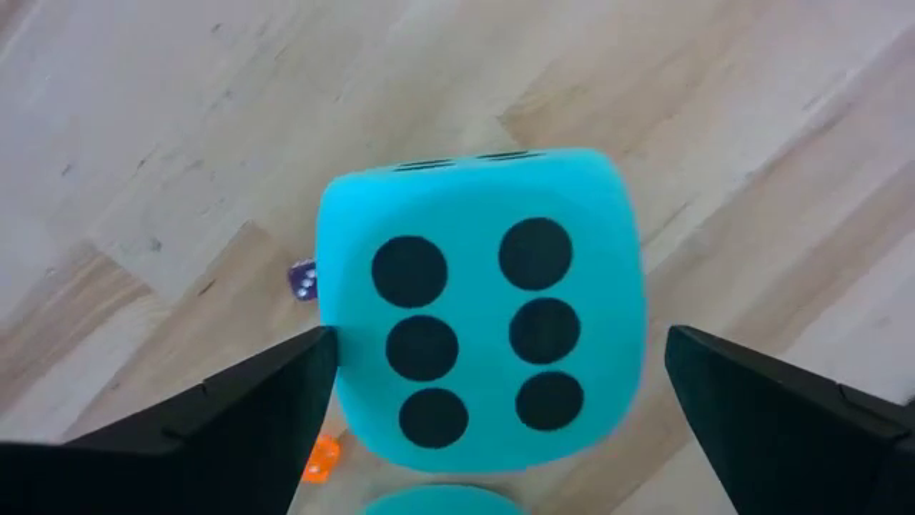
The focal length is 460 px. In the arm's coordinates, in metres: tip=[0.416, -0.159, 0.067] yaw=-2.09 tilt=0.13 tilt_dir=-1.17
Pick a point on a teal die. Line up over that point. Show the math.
Teal die: pixel (479, 309)
Going straight down, the gripper lands at: (502, 337)
Gap right in the picture ≈ -0.005 m
Gap up in the picture ≈ 0.007 m
Picture right, in the arm's axes = (cos(yaw), sin(yaw)) = (cos(-2.09), sin(-2.09)) = (-0.496, -0.868)
Picture up, in the arm's axes = (-sin(yaw), cos(yaw)) = (0.868, -0.496)
Move = gap right × picture right + gap up × picture up = -0.005 × (-0.496, -0.868) + 0.007 × (0.868, -0.496) = (0.009, 0.001) m
Target = tip + move = (0.416, -0.159) + (0.009, 0.001) = (0.425, -0.158) m
Length of the move = √(0.009² + 0.001²) = 0.009 m
Lined up already (within 0.02 m)? 0.009 < 0.02, so yes
